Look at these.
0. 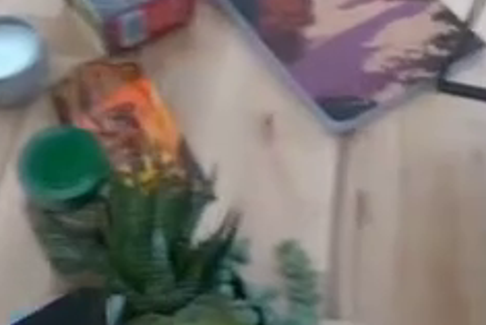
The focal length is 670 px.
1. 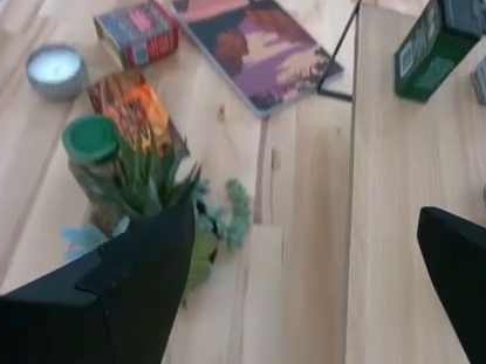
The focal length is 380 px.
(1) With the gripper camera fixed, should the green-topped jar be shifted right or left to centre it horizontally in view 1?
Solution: Right.
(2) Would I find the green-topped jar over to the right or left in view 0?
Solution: Left.
